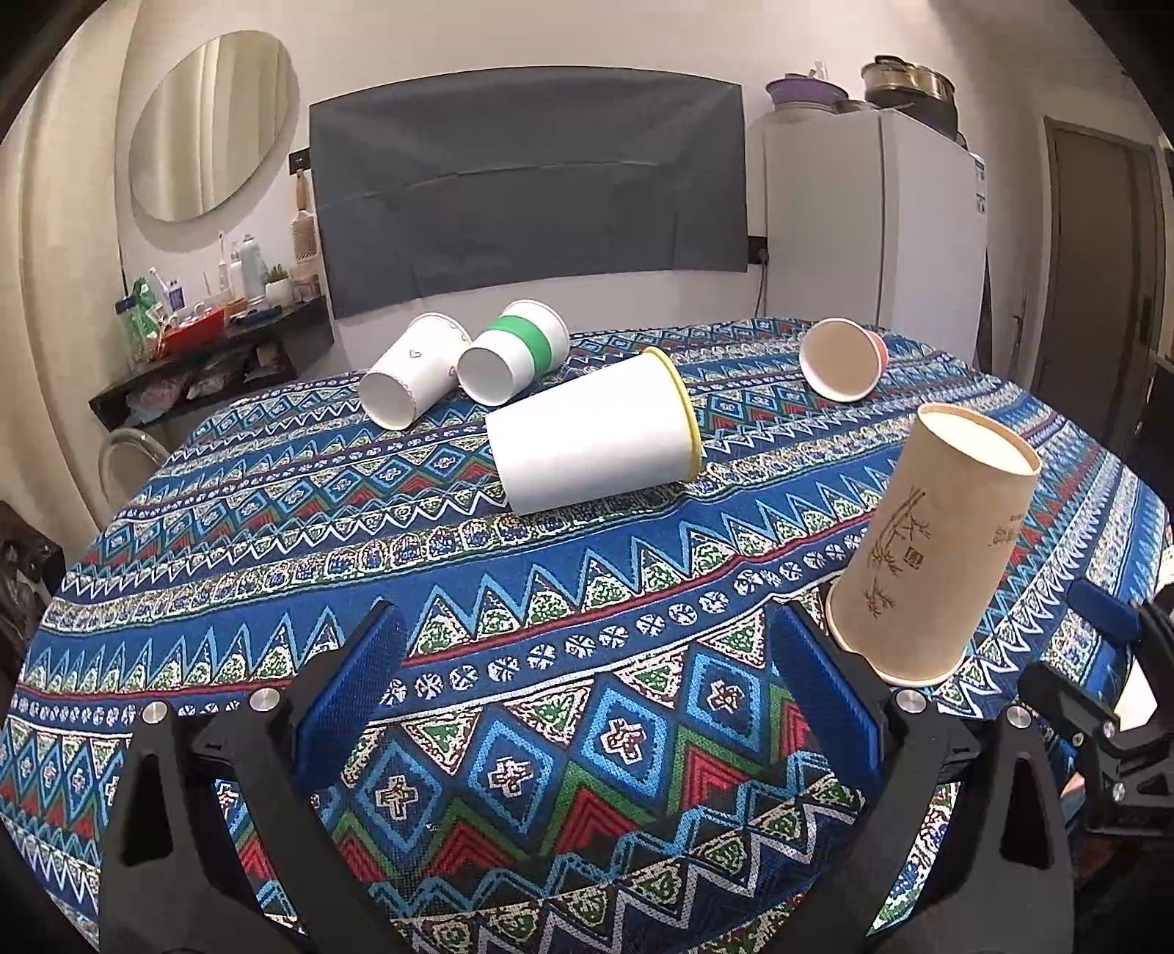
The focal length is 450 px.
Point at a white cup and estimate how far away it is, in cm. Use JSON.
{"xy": [617, 428], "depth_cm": 19.8}
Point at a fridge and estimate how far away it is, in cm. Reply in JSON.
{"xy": [874, 203], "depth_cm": 72.5}
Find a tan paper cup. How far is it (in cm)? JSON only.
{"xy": [841, 362], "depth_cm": 34.0}
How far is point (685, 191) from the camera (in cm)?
104.3
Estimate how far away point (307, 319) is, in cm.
86.5
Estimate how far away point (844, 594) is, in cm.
15.1
